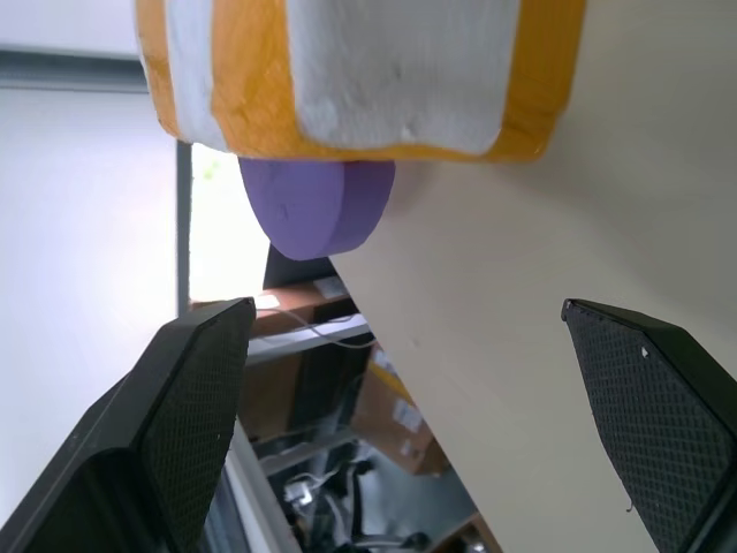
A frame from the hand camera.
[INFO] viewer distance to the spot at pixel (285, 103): 110 mm
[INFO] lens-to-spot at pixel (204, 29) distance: 135 mm
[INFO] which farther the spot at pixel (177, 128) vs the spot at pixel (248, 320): the spot at pixel (177, 128)
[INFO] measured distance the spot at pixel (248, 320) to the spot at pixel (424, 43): 80 mm
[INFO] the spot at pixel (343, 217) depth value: 179 mm
